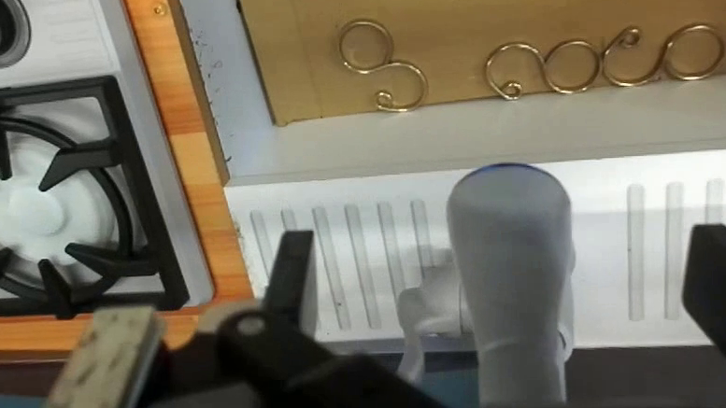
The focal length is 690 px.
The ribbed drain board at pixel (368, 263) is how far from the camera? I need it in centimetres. around 36.3 centimetres
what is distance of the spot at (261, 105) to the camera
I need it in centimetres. around 42.5 centimetres
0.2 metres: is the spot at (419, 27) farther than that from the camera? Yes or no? yes
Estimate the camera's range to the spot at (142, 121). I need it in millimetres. around 372 millimetres
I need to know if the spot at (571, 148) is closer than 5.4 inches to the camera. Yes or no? no
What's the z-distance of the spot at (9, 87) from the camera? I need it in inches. around 15.3 inches
